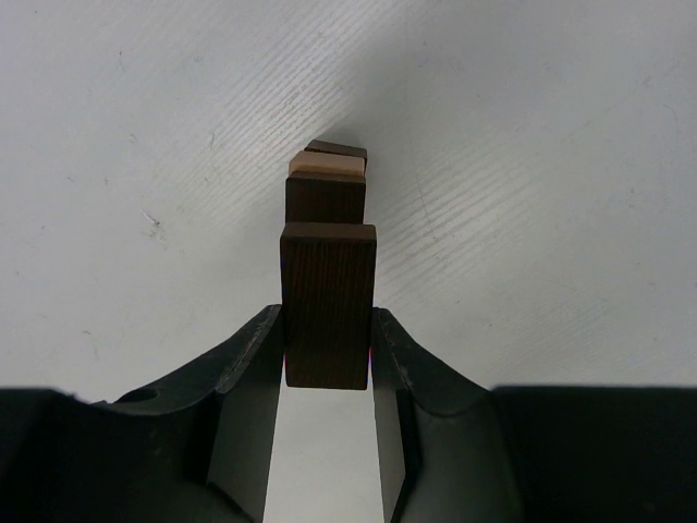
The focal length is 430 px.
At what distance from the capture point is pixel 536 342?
263mm

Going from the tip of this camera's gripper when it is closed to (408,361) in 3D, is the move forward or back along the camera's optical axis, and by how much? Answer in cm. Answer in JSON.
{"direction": "back", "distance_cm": 5.5}

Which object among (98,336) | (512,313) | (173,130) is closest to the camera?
(173,130)

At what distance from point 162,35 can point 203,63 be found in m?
0.022

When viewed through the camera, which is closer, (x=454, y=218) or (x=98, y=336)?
(x=454, y=218)

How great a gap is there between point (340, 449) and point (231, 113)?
23.4 centimetres

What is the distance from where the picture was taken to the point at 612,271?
0.794 ft

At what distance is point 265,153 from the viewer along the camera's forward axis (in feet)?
0.737

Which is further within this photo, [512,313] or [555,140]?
[512,313]

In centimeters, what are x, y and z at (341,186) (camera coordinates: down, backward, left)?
(-3.0, -15.7, 0.1)

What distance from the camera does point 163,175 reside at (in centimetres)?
23.2

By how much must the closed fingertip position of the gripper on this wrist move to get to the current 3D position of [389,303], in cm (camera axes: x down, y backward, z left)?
(0.4, -10.7, -3.3)

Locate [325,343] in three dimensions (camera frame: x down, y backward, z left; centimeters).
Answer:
(2.6, -14.7, 0.7)

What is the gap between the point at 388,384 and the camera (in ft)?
0.308

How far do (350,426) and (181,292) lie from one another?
146 millimetres

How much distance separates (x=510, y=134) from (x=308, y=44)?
110 mm

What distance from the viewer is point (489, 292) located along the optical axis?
0.251 m

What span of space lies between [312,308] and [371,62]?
0.132 meters

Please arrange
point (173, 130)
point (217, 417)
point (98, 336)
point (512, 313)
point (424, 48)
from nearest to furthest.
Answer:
point (217, 417) → point (424, 48) → point (173, 130) → point (512, 313) → point (98, 336)

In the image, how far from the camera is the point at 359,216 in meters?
0.162

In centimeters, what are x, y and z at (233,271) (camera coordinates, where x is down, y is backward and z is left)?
(0.2, -25.3, 6.6)

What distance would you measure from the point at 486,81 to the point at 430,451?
7.92 inches

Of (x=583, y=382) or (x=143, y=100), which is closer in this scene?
(x=143, y=100)

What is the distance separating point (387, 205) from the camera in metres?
0.233

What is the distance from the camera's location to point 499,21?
19.6 centimetres

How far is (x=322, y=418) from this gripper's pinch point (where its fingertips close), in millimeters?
170

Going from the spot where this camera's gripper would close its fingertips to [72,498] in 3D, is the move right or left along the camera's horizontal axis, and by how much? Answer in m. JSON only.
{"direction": "left", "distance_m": 0.020}
